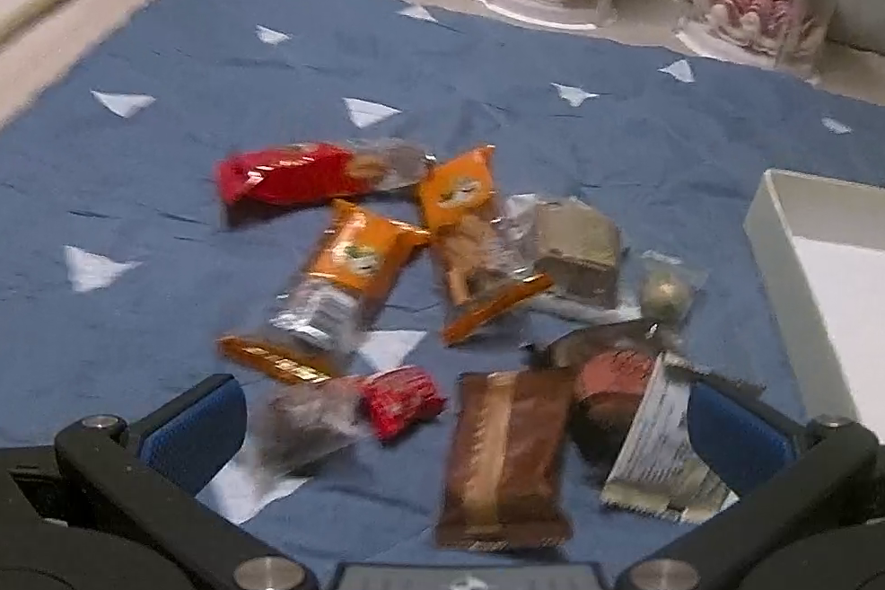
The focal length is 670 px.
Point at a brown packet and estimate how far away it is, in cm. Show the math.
Pixel: (505, 454)
Edge pixels: (449, 459), (561, 460)
Size in pixels = √((561 − 449)² + (460 − 459)²) = 112 px
Actual size ≈ 4.7 cm
Distance from the camera = focal length × actual size ÷ size in pixels = 670 × 4.7 ÷ 112 = 28.1 cm
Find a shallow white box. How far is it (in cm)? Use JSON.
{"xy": [880, 280], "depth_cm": 42.2}
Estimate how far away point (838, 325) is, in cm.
38.0
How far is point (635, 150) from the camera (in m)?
0.498
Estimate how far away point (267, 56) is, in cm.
49.7
